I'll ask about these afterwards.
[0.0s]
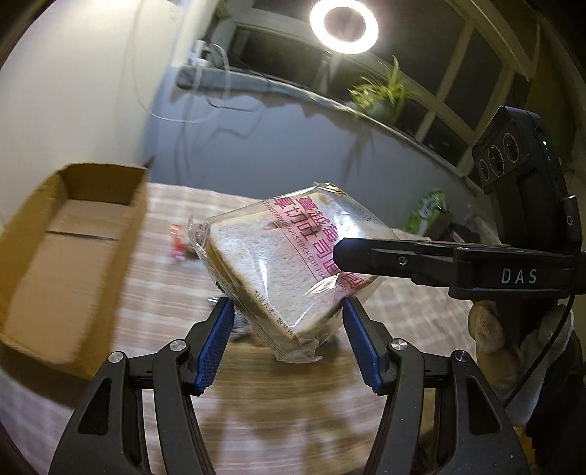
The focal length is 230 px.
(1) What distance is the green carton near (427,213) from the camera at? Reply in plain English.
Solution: Relative to the camera, the green carton near (427,213) sits at a depth of 883 mm.
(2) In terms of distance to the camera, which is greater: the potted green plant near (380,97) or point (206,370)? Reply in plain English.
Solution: Given the potted green plant near (380,97) and point (206,370), the farther one from the lens is the potted green plant near (380,97).
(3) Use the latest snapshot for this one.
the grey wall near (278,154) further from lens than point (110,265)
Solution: Yes
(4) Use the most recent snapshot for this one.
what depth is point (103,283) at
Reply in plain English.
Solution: The z-distance from the camera to point (103,283) is 126 mm.
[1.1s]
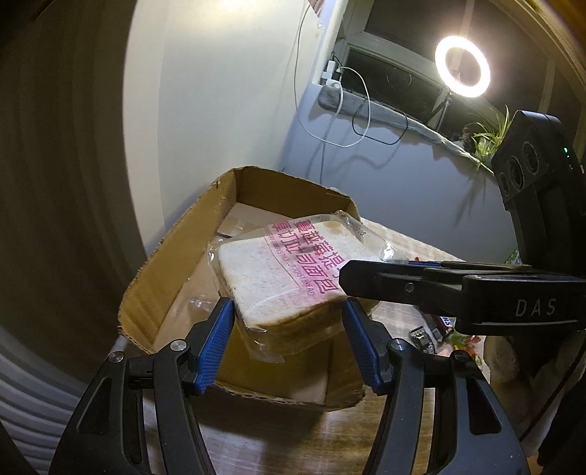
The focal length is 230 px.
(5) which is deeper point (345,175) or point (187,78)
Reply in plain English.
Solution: Seen from the camera, of point (345,175) and point (187,78) the further one is point (345,175).
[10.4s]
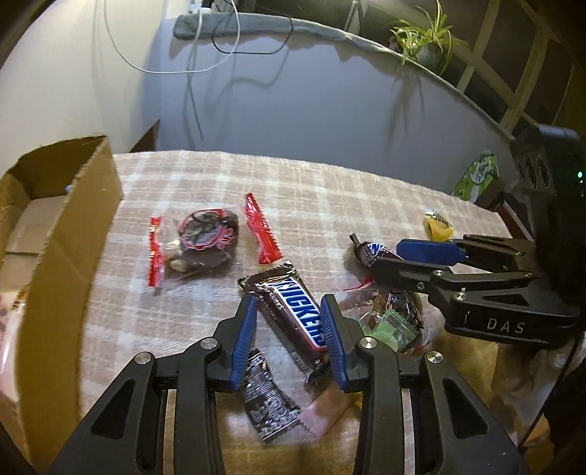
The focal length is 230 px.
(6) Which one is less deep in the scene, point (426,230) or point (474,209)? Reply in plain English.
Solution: Of point (426,230) and point (474,209), nearest the camera position is point (426,230).
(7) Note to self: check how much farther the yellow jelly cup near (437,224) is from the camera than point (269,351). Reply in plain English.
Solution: Relative to point (269,351), the yellow jelly cup near (437,224) is further back by 91 mm.
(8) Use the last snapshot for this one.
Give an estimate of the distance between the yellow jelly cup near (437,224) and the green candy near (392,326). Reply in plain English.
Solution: The actual distance between the yellow jelly cup near (437,224) and the green candy near (392,326) is close to 163 mm.
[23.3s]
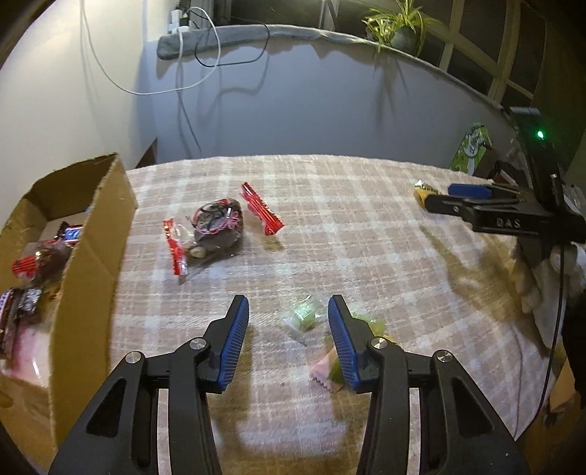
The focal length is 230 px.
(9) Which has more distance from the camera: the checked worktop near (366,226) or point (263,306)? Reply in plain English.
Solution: Out of point (263,306) and the checked worktop near (366,226), the one further from the camera is the checked worktop near (366,226).
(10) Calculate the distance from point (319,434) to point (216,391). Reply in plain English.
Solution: The distance of point (319,434) from point (216,391) is about 80 mm.
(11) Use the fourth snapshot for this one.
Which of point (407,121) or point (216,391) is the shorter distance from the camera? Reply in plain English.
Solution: Between point (407,121) and point (216,391), the one more in the foreground is point (216,391).
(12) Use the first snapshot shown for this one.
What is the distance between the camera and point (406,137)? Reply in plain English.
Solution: Point (406,137) has a depth from the camera of 730 mm.
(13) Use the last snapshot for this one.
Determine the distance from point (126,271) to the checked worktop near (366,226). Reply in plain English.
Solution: Between point (126,271) and the checked worktop near (366,226), the distance is 219 mm.
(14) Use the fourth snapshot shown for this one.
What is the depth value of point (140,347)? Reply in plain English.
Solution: The z-distance from the camera to point (140,347) is 116 mm.
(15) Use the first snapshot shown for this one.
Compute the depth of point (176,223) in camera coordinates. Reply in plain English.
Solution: Relative to the camera, point (176,223) sits at a depth of 285 mm.
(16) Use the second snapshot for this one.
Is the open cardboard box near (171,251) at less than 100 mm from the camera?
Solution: No
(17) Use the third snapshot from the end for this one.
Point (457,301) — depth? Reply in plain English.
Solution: The distance between the lens and point (457,301) is 57 mm.
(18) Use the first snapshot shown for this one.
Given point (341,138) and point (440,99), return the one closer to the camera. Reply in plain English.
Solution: Out of point (341,138) and point (440,99), closest to the camera is point (341,138).
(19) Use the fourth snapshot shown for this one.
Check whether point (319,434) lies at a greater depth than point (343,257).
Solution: No
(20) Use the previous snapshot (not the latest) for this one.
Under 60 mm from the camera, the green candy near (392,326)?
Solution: No
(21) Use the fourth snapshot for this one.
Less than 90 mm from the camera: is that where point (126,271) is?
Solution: No
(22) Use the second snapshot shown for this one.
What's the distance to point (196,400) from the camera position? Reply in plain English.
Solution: From the lens, point (196,400) is about 130 mm away.
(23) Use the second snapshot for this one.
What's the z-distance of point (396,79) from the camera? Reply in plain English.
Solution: Measured from the camera, point (396,79) is 1020 mm away.
